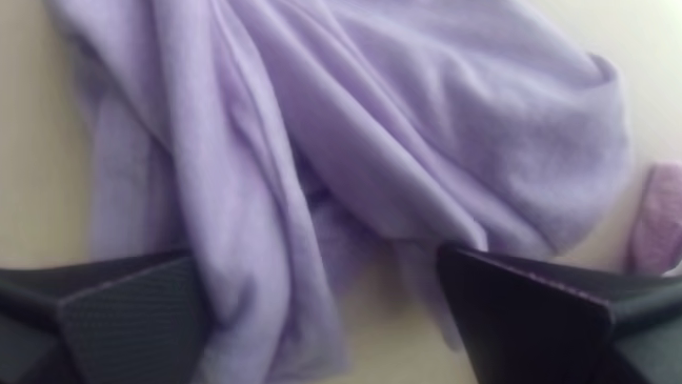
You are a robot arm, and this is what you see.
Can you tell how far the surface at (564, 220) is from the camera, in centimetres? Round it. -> 10
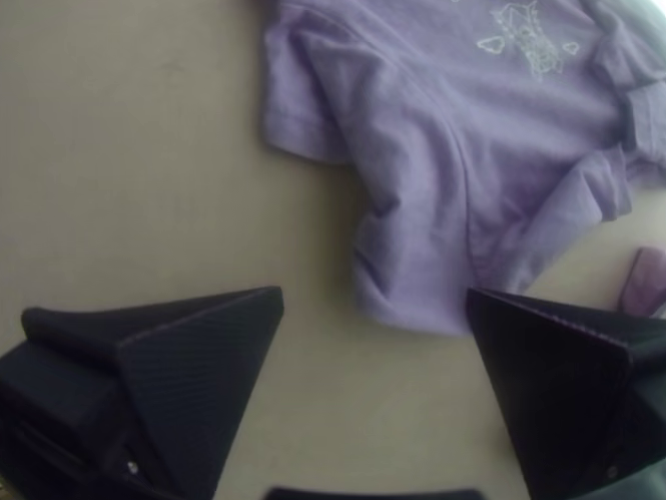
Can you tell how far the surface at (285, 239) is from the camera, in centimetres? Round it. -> 18
